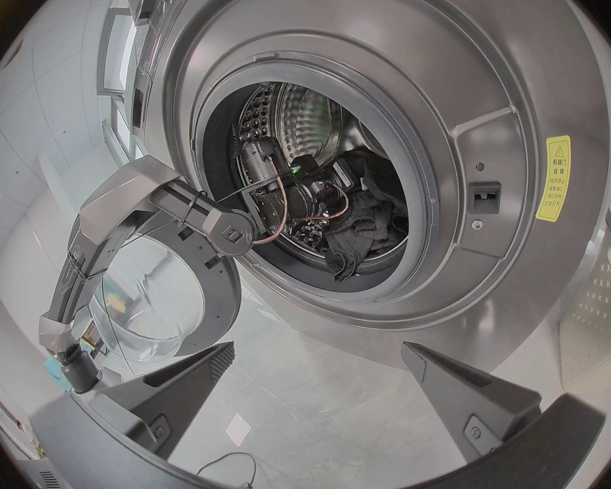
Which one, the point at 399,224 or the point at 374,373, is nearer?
the point at 399,224

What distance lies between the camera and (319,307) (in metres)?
0.35

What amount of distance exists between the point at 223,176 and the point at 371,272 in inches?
11.15

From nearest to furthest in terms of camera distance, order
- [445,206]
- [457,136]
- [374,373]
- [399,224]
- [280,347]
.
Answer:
[457,136] < [445,206] < [399,224] < [374,373] < [280,347]

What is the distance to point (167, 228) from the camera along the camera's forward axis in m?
0.29

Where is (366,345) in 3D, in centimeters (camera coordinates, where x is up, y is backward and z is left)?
(-22.9, -36.2, -13.8)

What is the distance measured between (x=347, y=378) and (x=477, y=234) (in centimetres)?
50.6

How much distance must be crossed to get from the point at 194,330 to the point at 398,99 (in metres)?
0.53

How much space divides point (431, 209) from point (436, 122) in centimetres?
5.9

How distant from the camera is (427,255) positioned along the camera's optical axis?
5.42 inches

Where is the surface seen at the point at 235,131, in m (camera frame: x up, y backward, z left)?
(0.166, -0.233, 0.103)

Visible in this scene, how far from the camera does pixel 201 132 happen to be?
0.18 metres

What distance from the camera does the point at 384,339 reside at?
0.29 meters

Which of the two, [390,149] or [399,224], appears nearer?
[390,149]

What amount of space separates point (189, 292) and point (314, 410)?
1.483 ft

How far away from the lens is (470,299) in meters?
0.13

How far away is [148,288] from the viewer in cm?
29.0

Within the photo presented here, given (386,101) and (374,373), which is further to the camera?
(374,373)

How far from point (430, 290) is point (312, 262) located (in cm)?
23.2

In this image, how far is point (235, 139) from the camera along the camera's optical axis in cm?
24.0

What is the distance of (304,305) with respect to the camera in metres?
0.38

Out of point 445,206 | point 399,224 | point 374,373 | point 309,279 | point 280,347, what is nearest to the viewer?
point 445,206

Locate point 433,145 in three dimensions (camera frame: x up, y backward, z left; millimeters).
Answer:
(61, -87, -76)
